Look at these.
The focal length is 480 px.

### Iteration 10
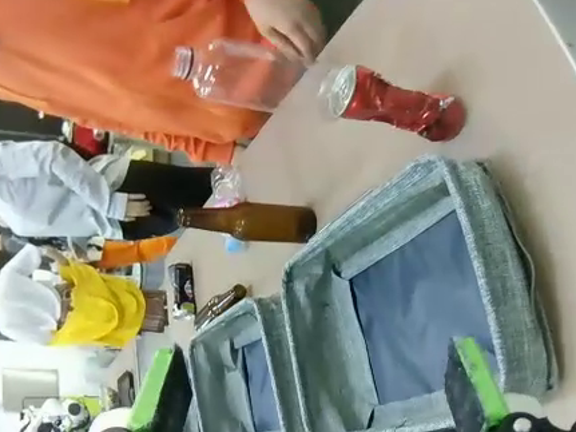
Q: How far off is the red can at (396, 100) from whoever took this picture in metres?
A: I'd say 0.431 meters.

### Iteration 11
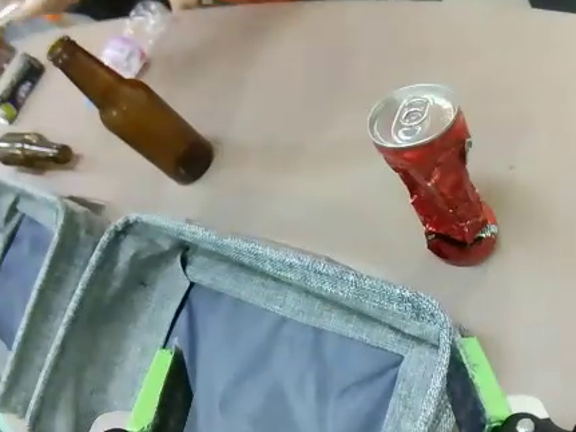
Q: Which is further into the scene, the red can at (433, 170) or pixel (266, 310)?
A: Looks like pixel (266, 310).
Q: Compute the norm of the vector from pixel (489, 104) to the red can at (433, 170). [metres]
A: The distance is about 0.162 meters.

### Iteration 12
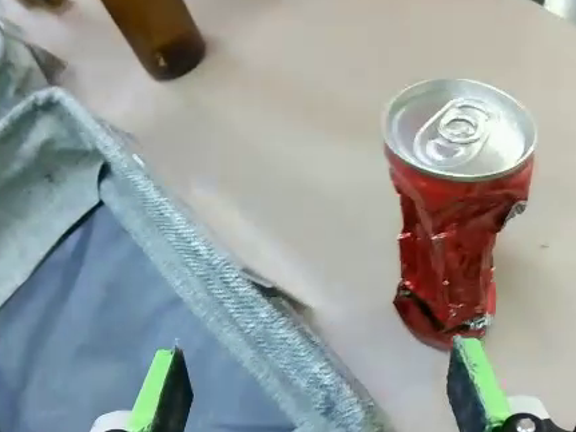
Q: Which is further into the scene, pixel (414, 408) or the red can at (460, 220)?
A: Pixel (414, 408) is more distant.
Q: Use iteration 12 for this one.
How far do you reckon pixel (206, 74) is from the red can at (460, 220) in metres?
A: About 0.271 meters, straight-line.
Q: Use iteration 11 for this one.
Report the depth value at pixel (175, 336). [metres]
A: Roughly 0.398 meters from the viewpoint.
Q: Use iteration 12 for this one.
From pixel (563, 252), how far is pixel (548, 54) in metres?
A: Estimated: 0.155 meters.
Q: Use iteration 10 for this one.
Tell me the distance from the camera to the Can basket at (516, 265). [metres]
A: The camera is 0.350 meters from the Can basket at (516, 265).
